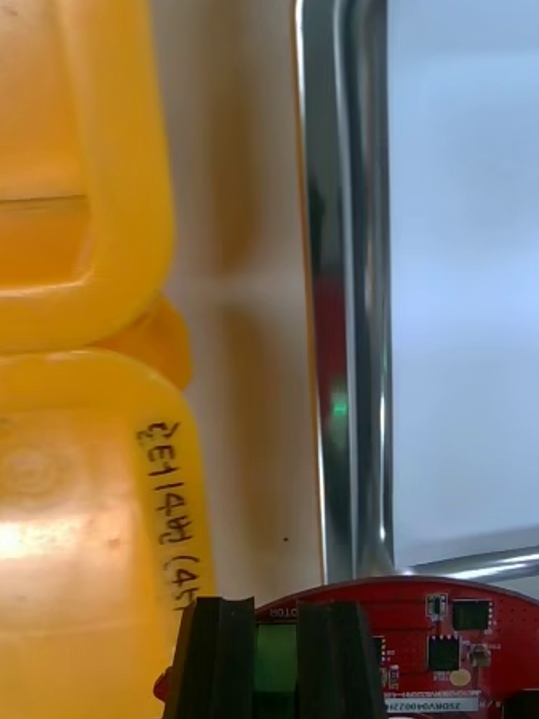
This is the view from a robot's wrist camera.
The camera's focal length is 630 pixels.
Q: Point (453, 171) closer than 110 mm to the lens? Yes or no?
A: No.
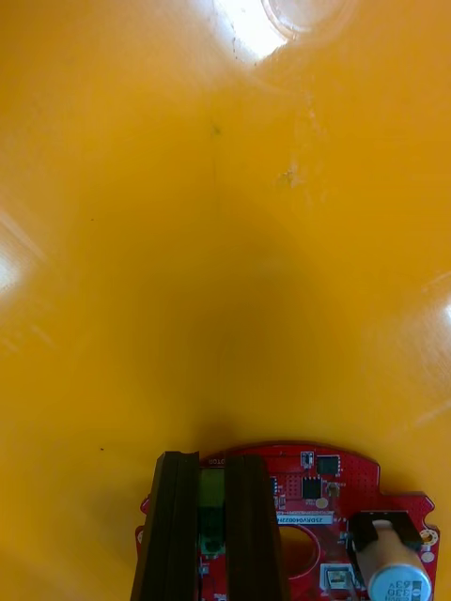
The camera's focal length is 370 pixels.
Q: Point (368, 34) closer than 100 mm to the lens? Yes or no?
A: Yes.
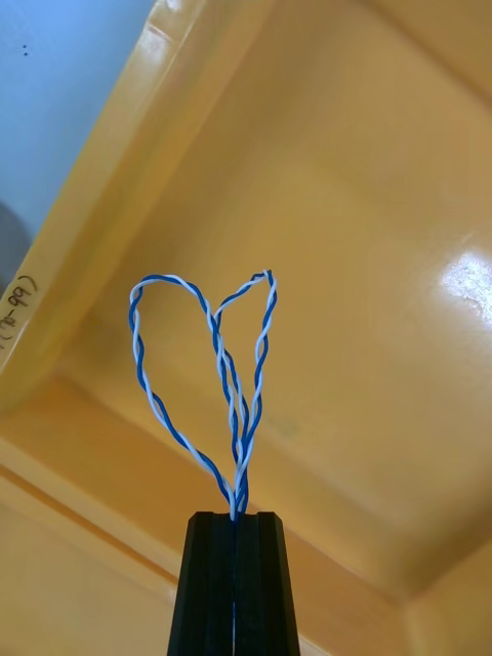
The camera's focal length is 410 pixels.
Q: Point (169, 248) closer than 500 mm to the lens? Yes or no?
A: Yes.
